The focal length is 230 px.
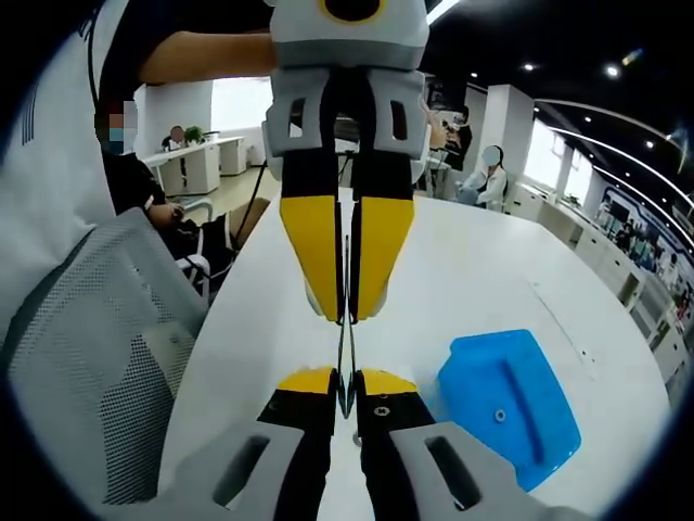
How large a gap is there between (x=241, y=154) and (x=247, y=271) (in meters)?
4.267

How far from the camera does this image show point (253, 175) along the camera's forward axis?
12.144ft

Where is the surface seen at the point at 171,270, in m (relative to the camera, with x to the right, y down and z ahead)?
(-0.204, 0.006, 0.206)

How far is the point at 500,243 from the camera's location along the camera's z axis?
1.719 ft

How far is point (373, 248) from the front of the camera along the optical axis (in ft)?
0.261

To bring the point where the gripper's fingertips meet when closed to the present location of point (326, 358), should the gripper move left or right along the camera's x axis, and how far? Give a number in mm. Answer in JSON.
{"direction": "left", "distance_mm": 27}

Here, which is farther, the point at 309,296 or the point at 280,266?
the point at 280,266

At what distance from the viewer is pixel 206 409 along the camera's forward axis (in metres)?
0.147

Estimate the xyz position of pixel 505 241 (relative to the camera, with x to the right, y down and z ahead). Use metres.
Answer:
(0.446, -0.068, 0.544)

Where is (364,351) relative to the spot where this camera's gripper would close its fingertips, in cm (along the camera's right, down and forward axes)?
(1.2, 3.0, 10.8)

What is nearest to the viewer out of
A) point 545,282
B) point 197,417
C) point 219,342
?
point 197,417

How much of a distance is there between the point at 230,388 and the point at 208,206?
0.989 meters

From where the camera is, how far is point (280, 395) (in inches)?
2.93

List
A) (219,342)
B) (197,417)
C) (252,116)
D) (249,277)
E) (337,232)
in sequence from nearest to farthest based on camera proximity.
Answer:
(337,232) → (197,417) → (219,342) → (249,277) → (252,116)

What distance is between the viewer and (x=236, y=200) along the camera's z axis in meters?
2.609

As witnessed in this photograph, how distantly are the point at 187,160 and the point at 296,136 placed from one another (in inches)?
144.27

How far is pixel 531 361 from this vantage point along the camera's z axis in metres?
0.181

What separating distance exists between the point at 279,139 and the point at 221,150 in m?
4.380

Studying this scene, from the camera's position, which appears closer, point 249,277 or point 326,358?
point 326,358

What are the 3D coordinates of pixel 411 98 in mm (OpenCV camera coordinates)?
(30, -81, 86)

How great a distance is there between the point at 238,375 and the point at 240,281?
5.82 inches

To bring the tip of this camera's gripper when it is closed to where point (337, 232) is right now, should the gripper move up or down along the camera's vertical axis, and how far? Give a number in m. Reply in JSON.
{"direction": "up", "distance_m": 0.073}

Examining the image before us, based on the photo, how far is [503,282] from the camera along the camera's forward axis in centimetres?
37.1

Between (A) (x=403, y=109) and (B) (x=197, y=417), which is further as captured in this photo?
(B) (x=197, y=417)

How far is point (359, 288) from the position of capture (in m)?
0.081

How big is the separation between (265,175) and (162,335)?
158.64 inches

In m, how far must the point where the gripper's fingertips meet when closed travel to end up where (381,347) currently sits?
0.121
